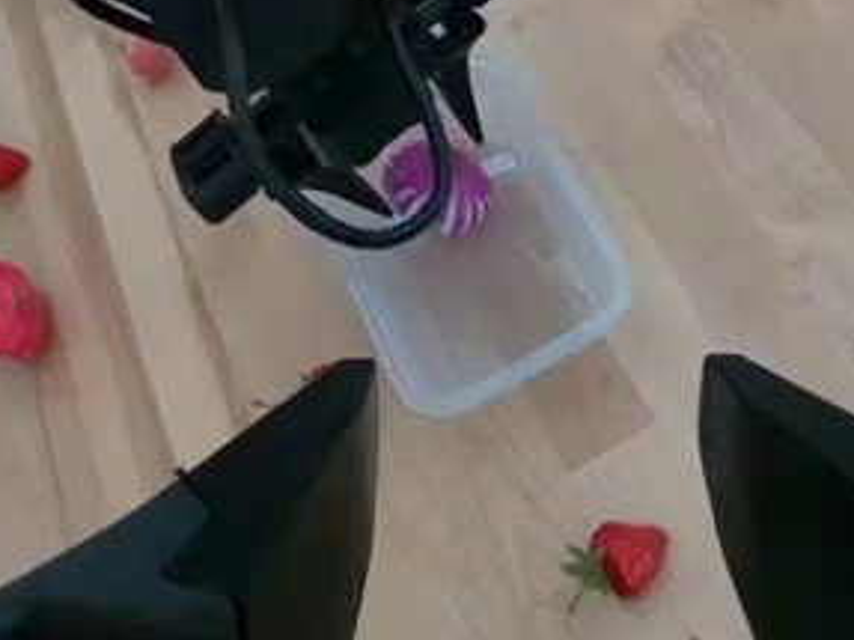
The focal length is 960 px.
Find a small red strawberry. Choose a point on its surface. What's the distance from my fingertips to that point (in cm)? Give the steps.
Where the fingertips would meet: at (535, 397), depth ≈ 10.9 cm
Small red strawberry: at (614, 567), depth ≈ 41.2 cm
Forward = object depth - fingertip depth = 41.2 - 10.9 = 30.3 cm
Right of the fingertips ≈ 6.4 cm
Down from the fingertips ≈ 12.5 cm
Distance = √(forward² + right² + down²) = √(30.3² + 6.4² + 12.5²) = 33.4 cm
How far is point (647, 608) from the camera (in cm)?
42.2
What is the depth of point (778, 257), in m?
0.47
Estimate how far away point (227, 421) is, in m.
0.53
